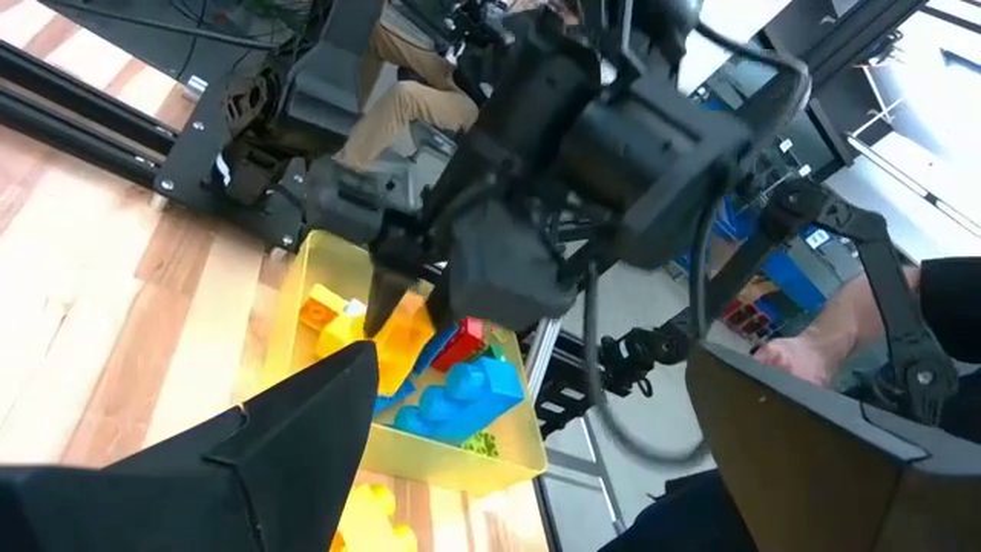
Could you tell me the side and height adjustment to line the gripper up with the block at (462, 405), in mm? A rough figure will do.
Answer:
The move is 35 millimetres left and 161 millimetres down.
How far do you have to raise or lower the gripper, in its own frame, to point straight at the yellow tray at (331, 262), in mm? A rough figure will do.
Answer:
The up/down offset of the yellow tray at (331, 262) from the tool axis, in gripper coordinates, is 90 millimetres down.
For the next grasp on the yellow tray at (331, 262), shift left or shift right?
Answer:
Left, I think.
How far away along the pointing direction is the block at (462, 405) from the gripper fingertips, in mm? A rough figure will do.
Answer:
Around 224 millimetres to go.
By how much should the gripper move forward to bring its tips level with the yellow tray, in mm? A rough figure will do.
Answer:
About 354 millimetres.
